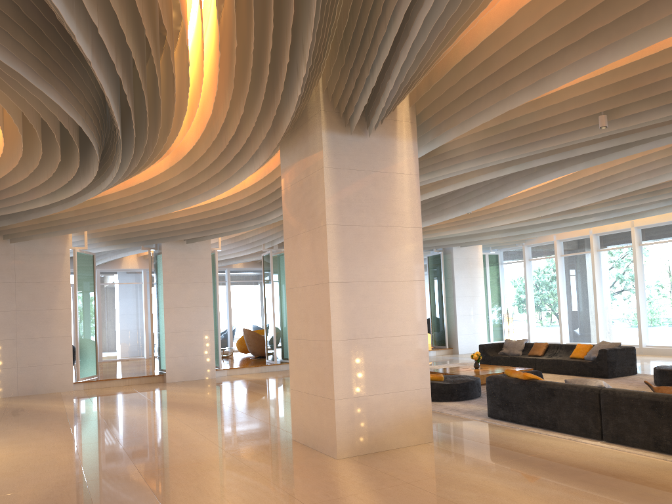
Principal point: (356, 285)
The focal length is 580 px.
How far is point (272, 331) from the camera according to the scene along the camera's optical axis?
16.5 metres

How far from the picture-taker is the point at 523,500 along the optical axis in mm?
4593

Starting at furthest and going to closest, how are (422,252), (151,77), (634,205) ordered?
(634,205) → (151,77) → (422,252)

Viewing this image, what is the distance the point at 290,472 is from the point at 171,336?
9.84m

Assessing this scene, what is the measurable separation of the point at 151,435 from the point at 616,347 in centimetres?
877

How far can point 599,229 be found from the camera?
1697 cm

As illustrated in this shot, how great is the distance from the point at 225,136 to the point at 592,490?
18.9 ft

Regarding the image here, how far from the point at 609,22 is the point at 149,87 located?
570 cm

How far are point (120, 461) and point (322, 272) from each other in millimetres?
3113

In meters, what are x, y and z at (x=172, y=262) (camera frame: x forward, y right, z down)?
(14.83, -4.67, -0.58)

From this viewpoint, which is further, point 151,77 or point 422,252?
point 151,77

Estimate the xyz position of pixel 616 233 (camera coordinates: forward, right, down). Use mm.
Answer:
(16731, 7486, -1504)

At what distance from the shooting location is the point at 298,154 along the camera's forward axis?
22.5 ft

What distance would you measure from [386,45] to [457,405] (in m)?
6.08

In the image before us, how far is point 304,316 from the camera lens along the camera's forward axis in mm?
6819

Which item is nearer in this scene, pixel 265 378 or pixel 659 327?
pixel 265 378

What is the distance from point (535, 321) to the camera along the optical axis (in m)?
19.5

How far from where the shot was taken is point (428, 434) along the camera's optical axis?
6.71 m

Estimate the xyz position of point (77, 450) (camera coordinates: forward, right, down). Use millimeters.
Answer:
(7217, -3453, 2045)

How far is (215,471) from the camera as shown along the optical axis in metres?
5.91

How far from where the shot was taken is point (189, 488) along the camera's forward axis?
536 cm

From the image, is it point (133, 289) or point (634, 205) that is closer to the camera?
point (634, 205)

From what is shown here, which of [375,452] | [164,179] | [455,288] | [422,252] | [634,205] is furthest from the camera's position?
[455,288]
